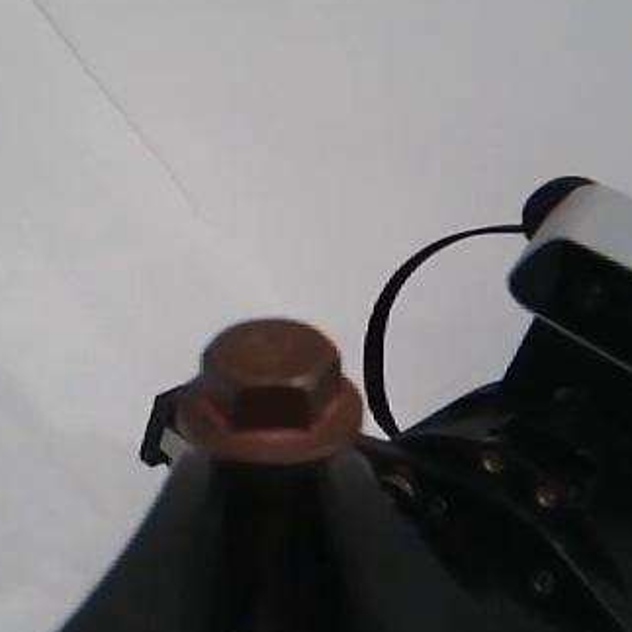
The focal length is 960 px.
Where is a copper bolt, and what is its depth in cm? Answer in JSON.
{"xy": [272, 400], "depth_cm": 9.6}
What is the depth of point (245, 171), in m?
0.775
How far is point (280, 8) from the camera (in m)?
0.733
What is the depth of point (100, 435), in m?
0.491
